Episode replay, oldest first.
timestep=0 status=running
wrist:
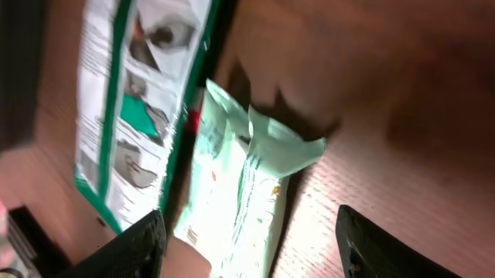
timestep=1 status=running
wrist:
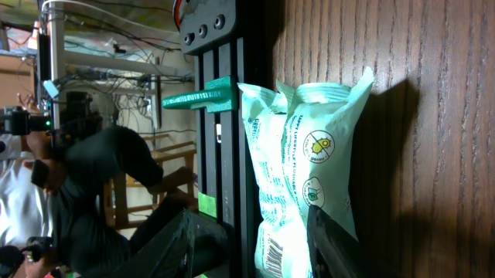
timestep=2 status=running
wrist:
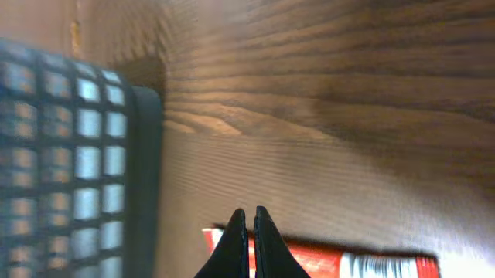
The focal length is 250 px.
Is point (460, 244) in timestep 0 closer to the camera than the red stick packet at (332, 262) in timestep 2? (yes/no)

yes

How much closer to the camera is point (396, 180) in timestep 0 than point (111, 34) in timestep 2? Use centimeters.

28.2

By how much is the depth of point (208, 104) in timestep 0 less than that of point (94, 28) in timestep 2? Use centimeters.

32.8

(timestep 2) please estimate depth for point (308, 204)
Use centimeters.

15.6

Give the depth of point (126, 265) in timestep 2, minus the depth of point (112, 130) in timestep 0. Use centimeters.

6.1

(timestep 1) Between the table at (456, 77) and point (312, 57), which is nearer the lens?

table at (456, 77)

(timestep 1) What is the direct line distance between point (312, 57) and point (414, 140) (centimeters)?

6.8

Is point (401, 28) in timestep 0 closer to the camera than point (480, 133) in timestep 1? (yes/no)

no

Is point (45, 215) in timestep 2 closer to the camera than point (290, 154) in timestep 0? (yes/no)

no

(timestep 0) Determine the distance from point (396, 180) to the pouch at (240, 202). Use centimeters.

7.9

